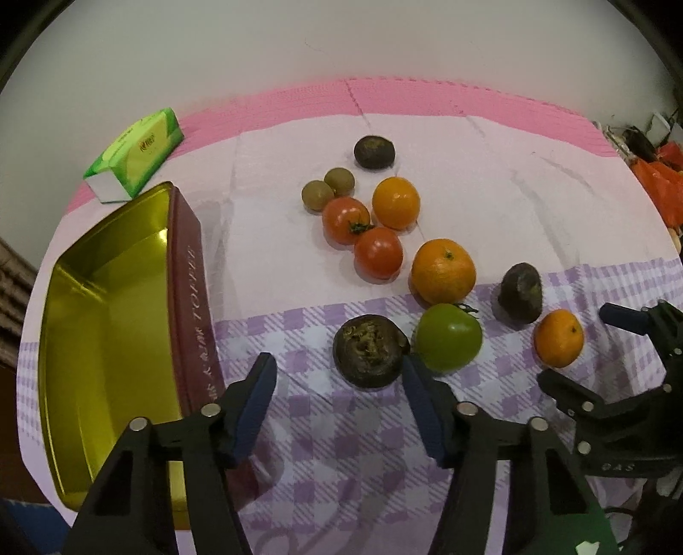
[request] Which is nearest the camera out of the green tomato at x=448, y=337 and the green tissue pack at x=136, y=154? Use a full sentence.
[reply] Of the green tomato at x=448, y=337 and the green tissue pack at x=136, y=154, the camera is closer to the green tomato.
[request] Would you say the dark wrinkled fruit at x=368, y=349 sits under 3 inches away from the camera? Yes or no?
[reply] No.
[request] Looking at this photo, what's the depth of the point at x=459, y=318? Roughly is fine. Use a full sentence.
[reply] Along the camera's viewing axis, the point at x=459, y=318 is 5 inches out.
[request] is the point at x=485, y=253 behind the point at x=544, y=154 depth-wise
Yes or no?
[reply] No.
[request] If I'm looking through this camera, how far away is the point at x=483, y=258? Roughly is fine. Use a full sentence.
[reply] The camera's distance to the point at x=483, y=258 comes out to 7 inches.
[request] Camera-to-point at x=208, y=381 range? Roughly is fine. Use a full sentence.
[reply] Relative to the camera, the point at x=208, y=381 sits at a depth of 5 inches.
